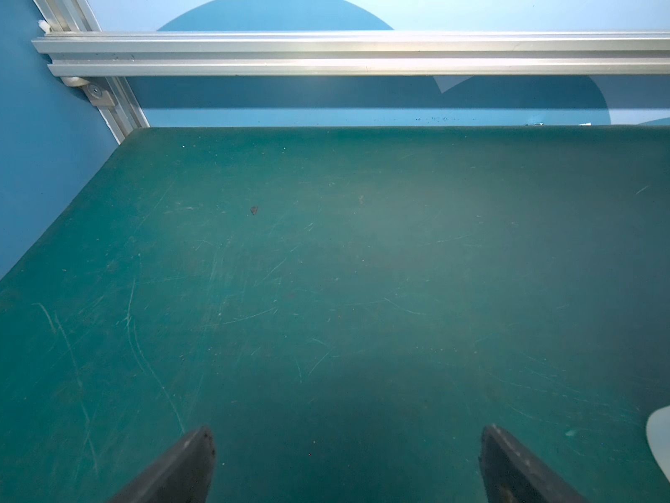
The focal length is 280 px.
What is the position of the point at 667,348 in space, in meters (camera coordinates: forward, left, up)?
(0.168, -0.215, -0.058)

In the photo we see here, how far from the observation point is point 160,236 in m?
0.251

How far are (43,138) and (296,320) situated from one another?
0.326 meters

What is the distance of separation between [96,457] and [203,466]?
0.112m

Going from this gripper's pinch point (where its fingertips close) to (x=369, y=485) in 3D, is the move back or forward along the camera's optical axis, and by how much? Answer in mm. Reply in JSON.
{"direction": "forward", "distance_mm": 39}

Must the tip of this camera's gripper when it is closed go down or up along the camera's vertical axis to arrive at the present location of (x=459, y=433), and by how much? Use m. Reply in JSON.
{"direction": "down", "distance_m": 0.034}

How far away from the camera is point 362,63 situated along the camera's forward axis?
0.310 metres

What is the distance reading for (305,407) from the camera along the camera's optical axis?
156mm

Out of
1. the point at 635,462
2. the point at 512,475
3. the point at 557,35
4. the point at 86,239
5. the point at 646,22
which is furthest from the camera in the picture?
the point at 646,22

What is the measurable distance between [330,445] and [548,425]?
12.0cm

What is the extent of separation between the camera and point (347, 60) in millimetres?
311

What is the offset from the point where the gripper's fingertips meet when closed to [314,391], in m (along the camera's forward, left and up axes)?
(0.070, 0.016, -0.020)

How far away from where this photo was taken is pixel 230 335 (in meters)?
0.187

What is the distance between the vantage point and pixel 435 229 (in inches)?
9.59

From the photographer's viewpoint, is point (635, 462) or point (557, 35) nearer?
point (635, 462)

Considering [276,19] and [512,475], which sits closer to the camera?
[512,475]

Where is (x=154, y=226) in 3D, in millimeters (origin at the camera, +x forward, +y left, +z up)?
(258, 159, 19)

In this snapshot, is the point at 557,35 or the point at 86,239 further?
the point at 557,35

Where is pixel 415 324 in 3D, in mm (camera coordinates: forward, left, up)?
(185, -55, -47)

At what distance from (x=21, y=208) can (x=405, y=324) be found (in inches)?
14.36

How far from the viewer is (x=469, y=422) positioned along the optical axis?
0.146 m

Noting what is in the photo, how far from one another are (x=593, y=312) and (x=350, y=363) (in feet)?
0.571

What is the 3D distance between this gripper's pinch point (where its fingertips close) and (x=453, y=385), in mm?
96

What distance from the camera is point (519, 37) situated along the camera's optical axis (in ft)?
0.955

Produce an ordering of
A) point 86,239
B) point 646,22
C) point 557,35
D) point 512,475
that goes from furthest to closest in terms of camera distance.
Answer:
point 646,22 → point 557,35 → point 86,239 → point 512,475

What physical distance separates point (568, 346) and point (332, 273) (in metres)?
0.164

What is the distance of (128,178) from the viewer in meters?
0.309
